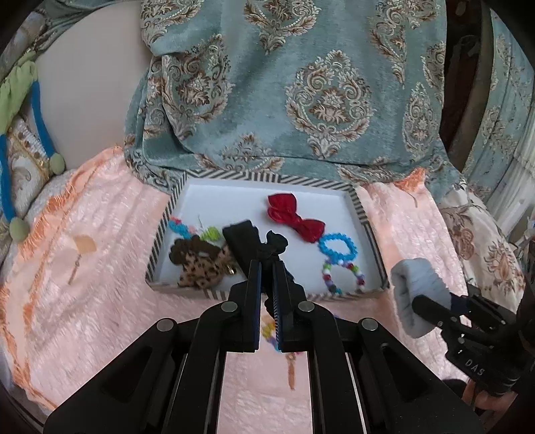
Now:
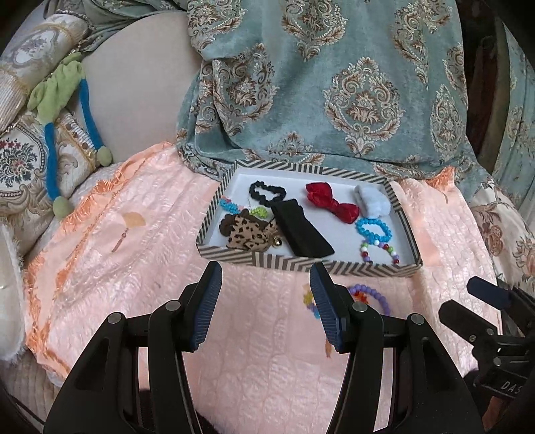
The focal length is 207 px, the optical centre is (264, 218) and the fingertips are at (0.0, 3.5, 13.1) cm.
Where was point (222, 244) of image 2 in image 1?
[173, 280]
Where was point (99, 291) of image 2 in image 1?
[63, 333]
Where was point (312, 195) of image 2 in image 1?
[271, 210]
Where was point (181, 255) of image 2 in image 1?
[133, 289]
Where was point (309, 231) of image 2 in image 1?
[265, 257]
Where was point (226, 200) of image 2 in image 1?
[176, 220]
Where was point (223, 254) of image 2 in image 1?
[175, 291]
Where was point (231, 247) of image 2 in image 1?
[182, 285]
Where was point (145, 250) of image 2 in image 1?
[98, 286]
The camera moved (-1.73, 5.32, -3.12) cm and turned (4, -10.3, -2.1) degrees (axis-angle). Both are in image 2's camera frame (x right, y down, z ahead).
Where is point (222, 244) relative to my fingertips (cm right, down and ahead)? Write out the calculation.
Same point in image 1: (173, 280)
Lens distortion: too large to triangulate
Depth ≈ 30.0 cm
Right of the camera ≈ -6.2 cm
Down from the camera ≈ 3.9 cm
Offset = (right, down, depth) − fingertips = (-6.2, 3.9, 30.0) − (0.0, 3.5, 13.1) = (-6.2, 0.4, 16.9) cm
Between the fingers? no
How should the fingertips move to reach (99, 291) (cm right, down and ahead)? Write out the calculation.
Same point in image 1: (63, 333)
Lens distortion: too large to triangulate
Depth ≈ 20.9 cm
Right of the camera ≈ -23.4 cm
Down from the camera ≈ 10.4 cm
Offset = (right, down, depth) − fingertips = (-23.4, 10.4, 20.9) − (0.0, 3.5, 13.1) = (-23.4, 6.9, 7.8) cm
Between the fingers? no
